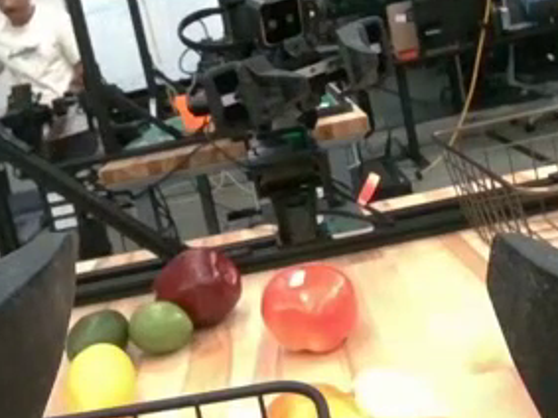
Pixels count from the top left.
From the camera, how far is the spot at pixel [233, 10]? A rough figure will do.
0.62 m

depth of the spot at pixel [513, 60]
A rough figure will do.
4.23 m

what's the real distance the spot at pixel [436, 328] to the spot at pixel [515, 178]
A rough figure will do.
0.39 m

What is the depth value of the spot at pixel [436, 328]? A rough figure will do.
0.56 m

